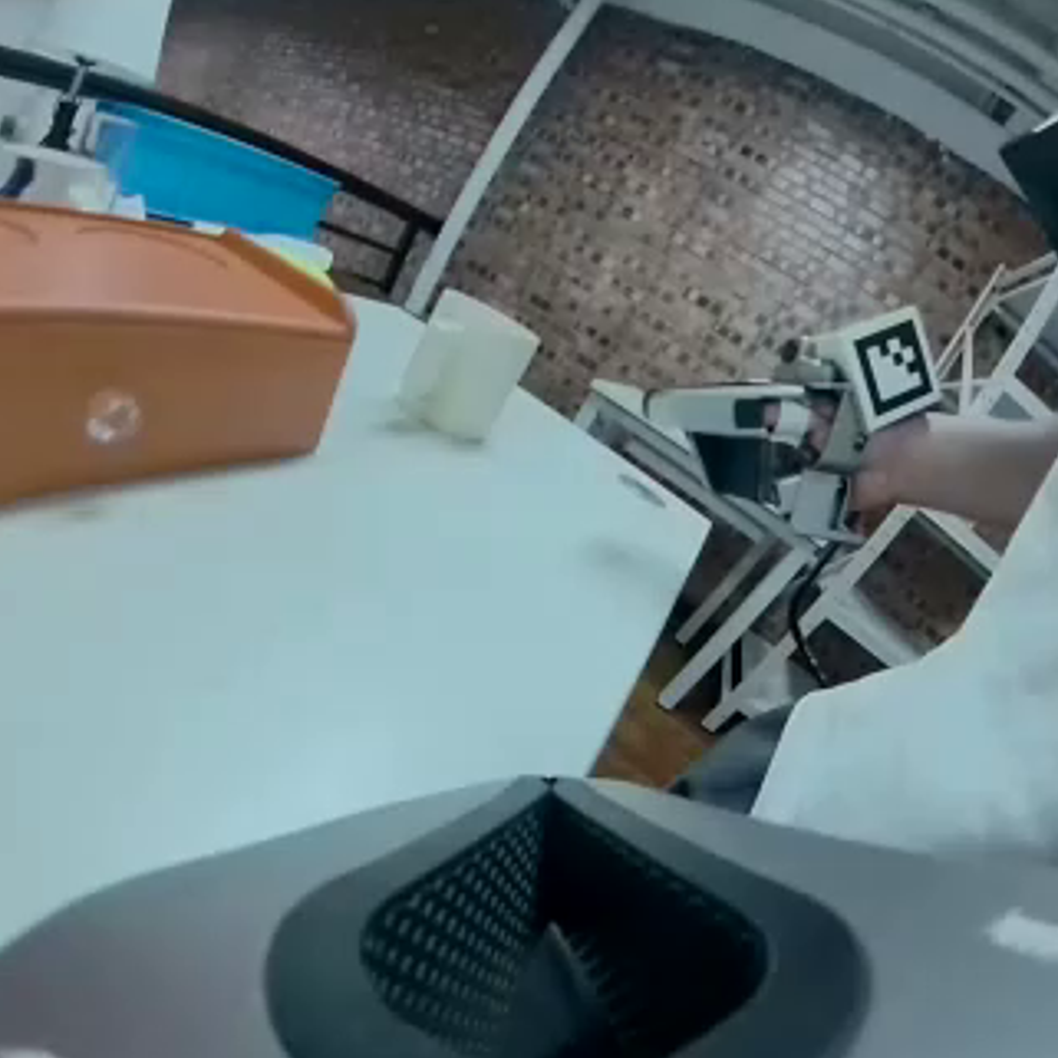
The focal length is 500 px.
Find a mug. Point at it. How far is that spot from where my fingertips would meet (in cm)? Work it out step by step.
Where the fingertips would meet: pixel (576, 764), depth ≈ 11.0 cm
Mug: pixel (466, 367), depth ≈ 36.8 cm
Forward = object depth − fingertip depth = 36.8 − 11.0 = 25.8 cm
Right of the fingertips ≈ -6.6 cm
Down from the fingertips ≈ -18.3 cm
Straight-line distance = √(forward² + right² + down²) = √(25.8² + (-6.6)² + (-18.3)²) = 32.3 cm
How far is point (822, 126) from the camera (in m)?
1.524
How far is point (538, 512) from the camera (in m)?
0.359
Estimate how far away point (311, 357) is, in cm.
22.3
